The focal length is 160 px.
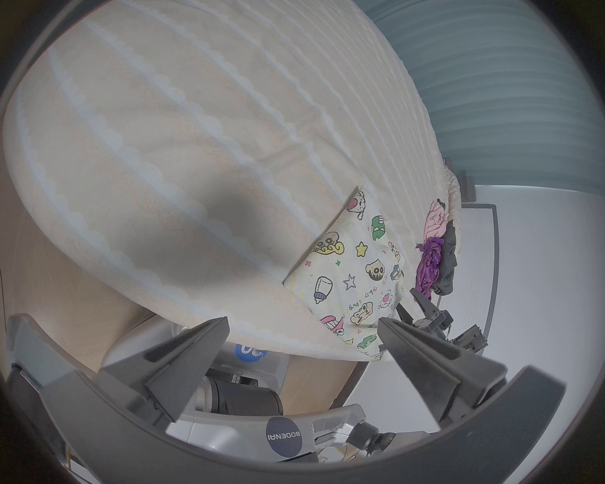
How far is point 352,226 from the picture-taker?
21.9 cm

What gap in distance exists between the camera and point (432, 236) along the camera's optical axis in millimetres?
559

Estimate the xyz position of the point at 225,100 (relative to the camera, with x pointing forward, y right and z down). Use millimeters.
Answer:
(135, -85, -157)

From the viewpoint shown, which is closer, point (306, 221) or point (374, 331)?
point (306, 221)

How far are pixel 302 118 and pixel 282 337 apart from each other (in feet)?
1.013

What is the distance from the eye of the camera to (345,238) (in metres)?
0.212

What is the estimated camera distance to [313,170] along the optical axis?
0.703 feet

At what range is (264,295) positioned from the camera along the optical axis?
184 mm

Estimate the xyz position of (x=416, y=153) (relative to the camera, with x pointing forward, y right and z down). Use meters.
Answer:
(0.503, 0.443, -0.342)

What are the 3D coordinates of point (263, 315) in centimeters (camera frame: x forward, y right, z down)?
(18.6, -4.7, 8.9)

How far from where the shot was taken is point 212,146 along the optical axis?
136 mm

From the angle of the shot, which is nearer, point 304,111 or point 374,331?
point 304,111

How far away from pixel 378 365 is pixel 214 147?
1.581 m

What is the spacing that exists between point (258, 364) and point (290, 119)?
53.4 centimetres

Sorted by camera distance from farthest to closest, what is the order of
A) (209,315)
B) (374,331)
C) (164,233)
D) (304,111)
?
(374,331) → (304,111) → (209,315) → (164,233)

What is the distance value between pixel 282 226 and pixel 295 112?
0.160 meters

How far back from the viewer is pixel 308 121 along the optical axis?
0.202 meters

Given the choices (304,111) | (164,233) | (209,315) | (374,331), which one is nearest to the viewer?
(164,233)

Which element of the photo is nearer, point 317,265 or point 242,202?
point 242,202

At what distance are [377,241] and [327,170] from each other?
151 millimetres

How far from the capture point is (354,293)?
231 mm

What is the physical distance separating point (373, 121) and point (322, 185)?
25.2 cm

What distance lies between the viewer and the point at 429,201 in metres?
0.612
